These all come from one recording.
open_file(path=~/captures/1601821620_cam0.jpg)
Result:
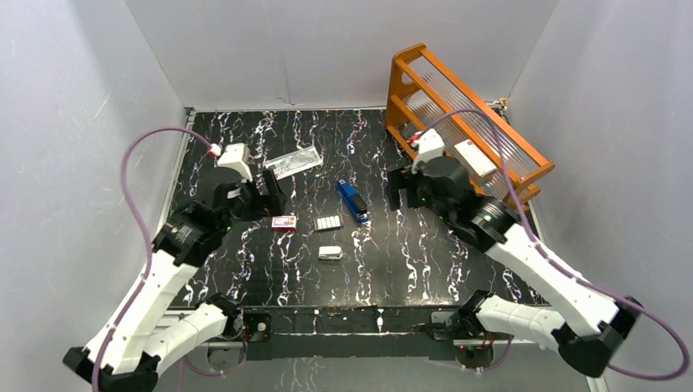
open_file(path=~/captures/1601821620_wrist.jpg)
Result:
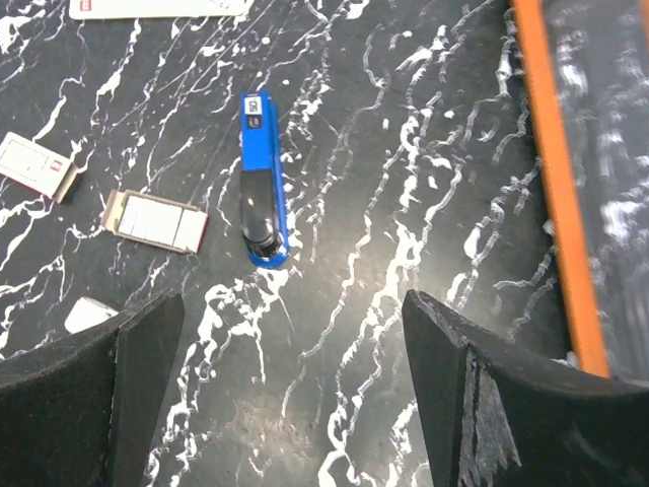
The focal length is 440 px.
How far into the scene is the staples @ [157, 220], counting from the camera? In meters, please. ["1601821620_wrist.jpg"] about 0.39m
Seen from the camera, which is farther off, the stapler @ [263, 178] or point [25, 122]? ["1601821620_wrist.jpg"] point [25, 122]
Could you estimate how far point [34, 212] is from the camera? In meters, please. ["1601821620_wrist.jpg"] about 0.40m
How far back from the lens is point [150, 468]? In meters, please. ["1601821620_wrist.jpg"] about 0.36m
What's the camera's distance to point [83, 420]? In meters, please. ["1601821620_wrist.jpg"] about 0.08m
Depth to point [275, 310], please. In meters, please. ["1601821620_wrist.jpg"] about 0.38m
